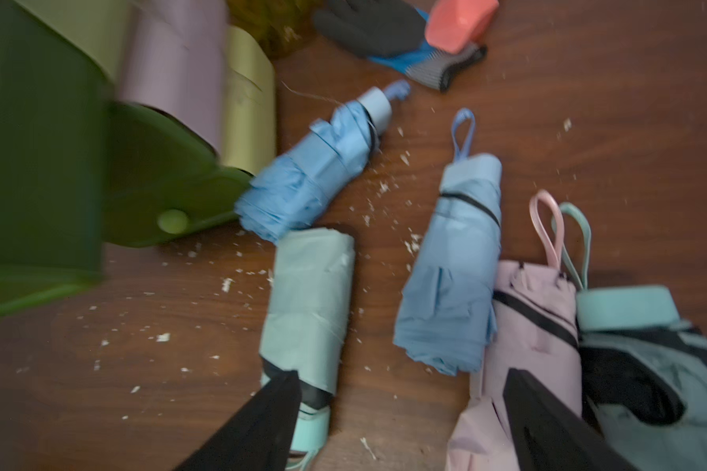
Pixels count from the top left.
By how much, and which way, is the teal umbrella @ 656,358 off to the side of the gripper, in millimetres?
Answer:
Right: 151 mm
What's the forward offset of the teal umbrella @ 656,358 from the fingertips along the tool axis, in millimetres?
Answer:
Approx. 45 mm
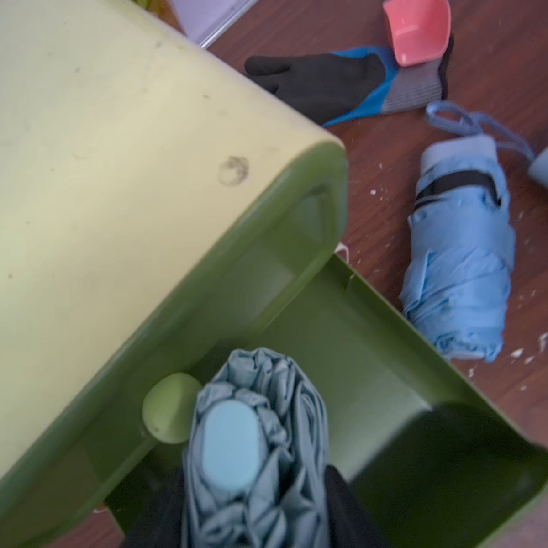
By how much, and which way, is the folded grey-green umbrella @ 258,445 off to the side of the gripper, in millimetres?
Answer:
Right: 3 mm
